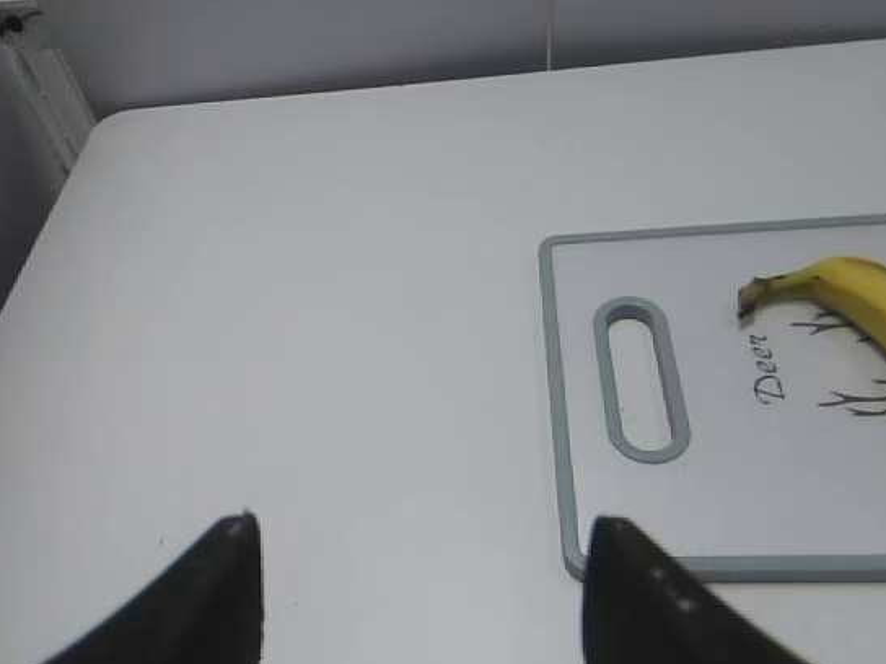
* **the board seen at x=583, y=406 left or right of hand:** Right
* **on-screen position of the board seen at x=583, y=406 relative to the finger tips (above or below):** Above
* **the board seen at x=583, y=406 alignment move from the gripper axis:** Right: 9.1 cm / down: 9.8 cm
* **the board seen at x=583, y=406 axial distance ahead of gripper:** 29.2 cm
